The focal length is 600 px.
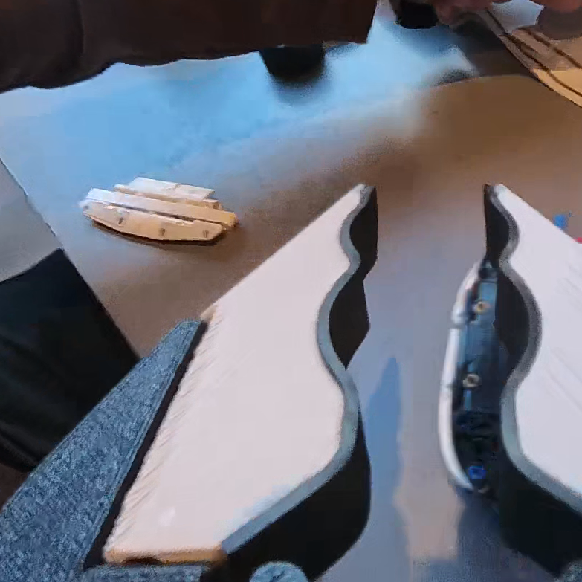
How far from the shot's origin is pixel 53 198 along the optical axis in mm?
419

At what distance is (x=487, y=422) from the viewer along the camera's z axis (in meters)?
0.203

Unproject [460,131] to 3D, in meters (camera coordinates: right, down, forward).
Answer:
(0.100, -0.094, 0.333)

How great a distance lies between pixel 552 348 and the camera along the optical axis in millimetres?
83

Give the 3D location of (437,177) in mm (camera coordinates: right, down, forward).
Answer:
(83, -64, 321)

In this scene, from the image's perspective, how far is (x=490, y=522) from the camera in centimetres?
22.2

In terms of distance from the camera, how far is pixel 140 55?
1.047ft

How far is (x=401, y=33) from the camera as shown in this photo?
1.307 feet

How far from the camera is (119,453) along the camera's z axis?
0.264 ft

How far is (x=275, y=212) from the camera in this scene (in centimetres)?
34.8

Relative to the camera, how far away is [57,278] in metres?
0.530

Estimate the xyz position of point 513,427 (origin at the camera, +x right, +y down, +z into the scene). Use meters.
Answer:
(0.029, 0.017, 0.073)
